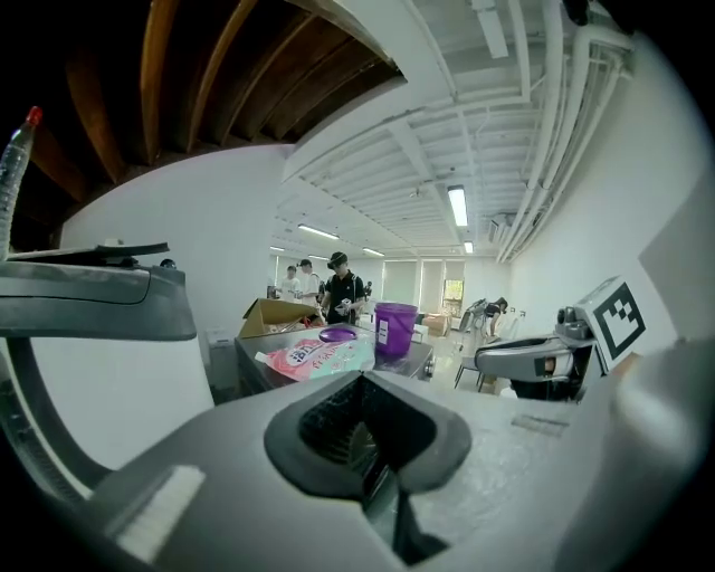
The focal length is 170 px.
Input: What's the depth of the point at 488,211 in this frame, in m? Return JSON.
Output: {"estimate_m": 2.381}
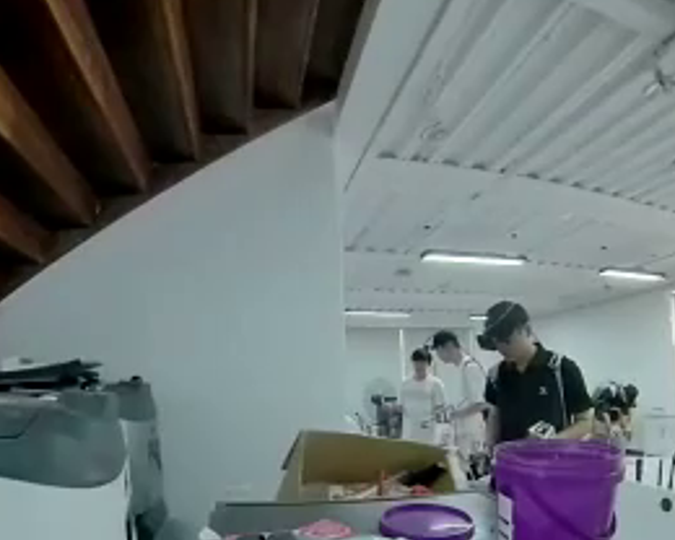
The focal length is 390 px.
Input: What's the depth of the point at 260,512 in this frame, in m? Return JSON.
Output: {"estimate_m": 0.622}
